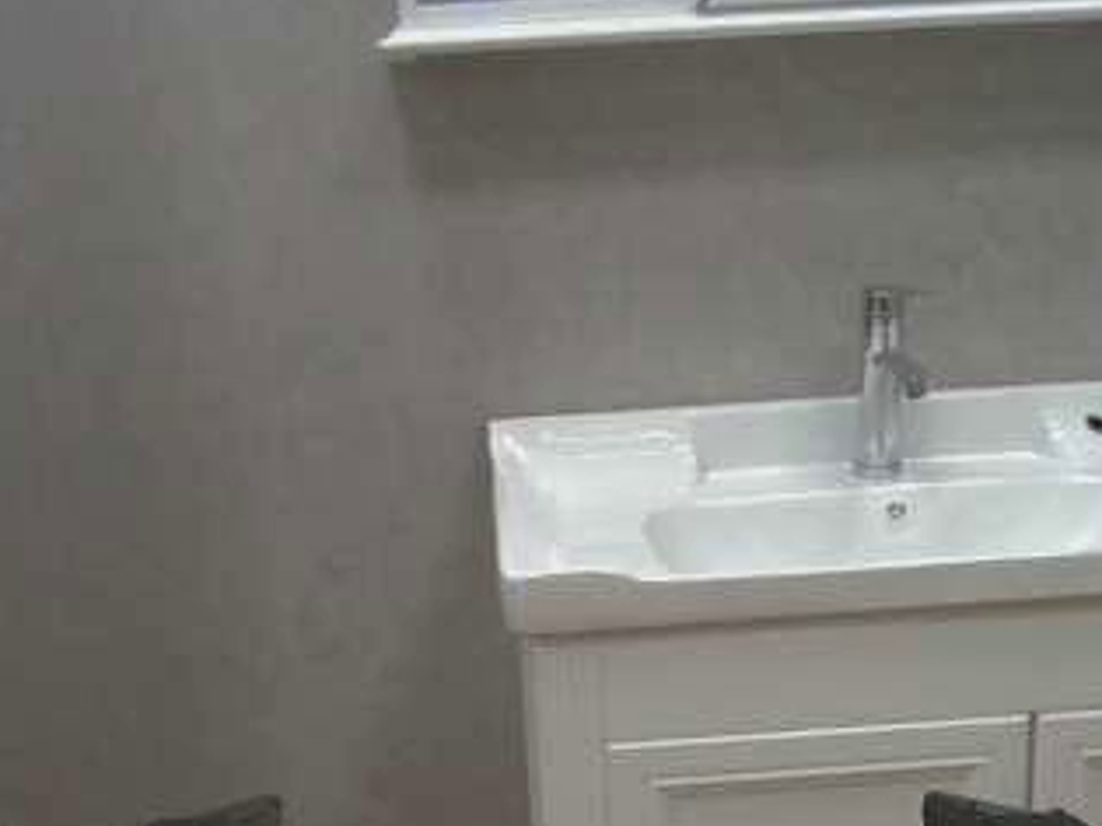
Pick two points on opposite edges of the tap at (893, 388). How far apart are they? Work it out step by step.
Physical span ≈ 18.8 cm
Edge pixels: (888, 476), (900, 291)
Span in the image = √((900 - 888)² + (476 - 291)²) = 185 px
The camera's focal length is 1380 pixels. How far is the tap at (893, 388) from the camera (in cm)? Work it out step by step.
Distance = focal length × physical span / span in the image = 1380 × 18.8 / 185 = 140.2 cm
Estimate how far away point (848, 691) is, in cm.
104.5
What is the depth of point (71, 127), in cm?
135.5
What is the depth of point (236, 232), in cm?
138.8
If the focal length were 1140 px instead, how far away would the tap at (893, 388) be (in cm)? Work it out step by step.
Distance = focal length × physical span / span in the image = 1140 × 18.8 / 185 = 115.8 cm
